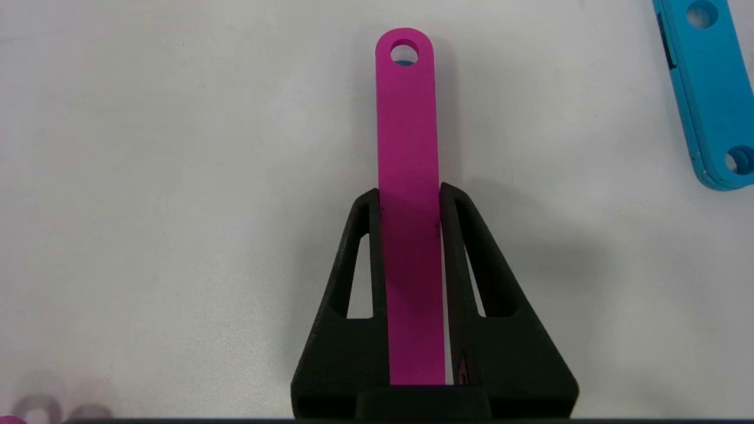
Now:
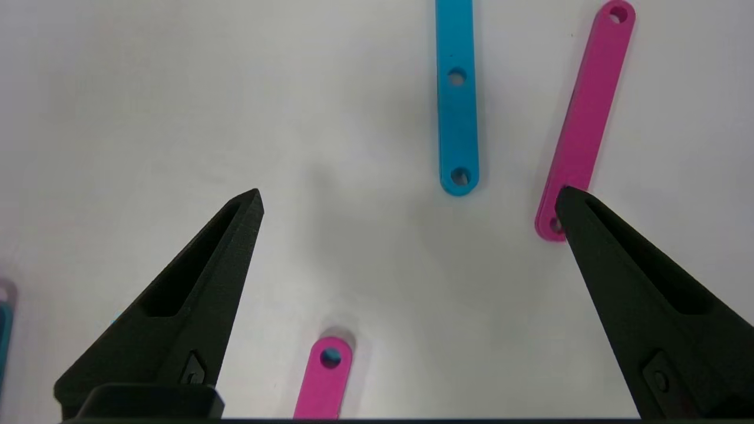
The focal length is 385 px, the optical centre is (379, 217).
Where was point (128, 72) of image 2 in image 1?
[214, 88]
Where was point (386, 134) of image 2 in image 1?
[603, 116]
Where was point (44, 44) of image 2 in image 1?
[96, 70]
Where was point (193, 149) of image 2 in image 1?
[325, 182]
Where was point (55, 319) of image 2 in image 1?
out of view
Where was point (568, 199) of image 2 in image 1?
on the gripper
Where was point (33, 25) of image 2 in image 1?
[78, 47]
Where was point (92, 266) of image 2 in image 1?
[211, 370]
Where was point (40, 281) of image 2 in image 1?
[142, 401]
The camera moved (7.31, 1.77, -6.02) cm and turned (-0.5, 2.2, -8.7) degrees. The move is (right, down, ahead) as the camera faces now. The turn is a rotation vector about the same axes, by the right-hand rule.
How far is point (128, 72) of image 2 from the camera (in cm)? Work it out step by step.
Match in image 1: (214, 88)
Lens distortion: small
Without the rotation = (214, 88) rotated by (0.5, -2.2, 8.7) degrees = (218, 57)
Shift in x = 218 - 128 = 90 px
Pixels from centre = 218 - 379 = -161 px
Depth = (focal length · move right - pixels from centre · move ahead) / shift = (385 · 7.31 - (-161) · (-6.02)) / 90 = (2814.35 - 969.22) / 90 = 1845.13 / 90 = 20.5 cm
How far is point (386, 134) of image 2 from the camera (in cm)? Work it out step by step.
Match in image 1: (603, 116)
Lens distortion: small
Without the rotation = (603, 116) rotated by (0.5, -2.2, 8.7) degrees = (597, 148)
Shift in x = 597 - 386 = 211 px
Pixels from centre = 597 - 379 = 218 px
Depth = (focal length · move right - pixels from centre · move ahead) / shift = (385 · 7.31 - 218 · (-6.02)) / 211 = (2814.35 - (-1312.36)) / 211 = 4126.71 / 211 = 19.6 cm
